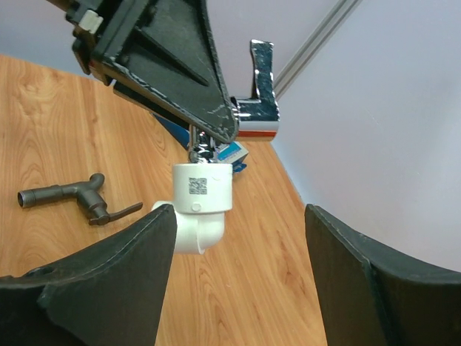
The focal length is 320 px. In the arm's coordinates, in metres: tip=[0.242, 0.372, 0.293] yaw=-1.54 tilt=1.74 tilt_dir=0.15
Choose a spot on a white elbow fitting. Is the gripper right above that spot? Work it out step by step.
White elbow fitting: pixel (201, 201)
Spot straight below the gripper: below the image
Offset right in the image ≈ -0.004 m
Offset up in the image ≈ 0.028 m
Image right, in the arm's axes = (cos(yaw), sin(yaw)) = (cos(-1.54), sin(-1.54)) = (0.031, -1.000)
Image up, in the arm's axes = (-sin(yaw), cos(yaw)) = (1.000, 0.031)
Move = offset right * image right + offset up * image up = -0.004 * (0.031, -1.000) + 0.028 * (1.000, 0.031) = (0.028, 0.005) m
Target = tip + move = (0.242, 0.372) + (0.028, 0.005) = (0.270, 0.377) m
Length of the move = sqrt(0.028^2 + 0.005^2) = 0.028 m
Lined up (within 0.02 m)? 0.028 >= 0.02, so no
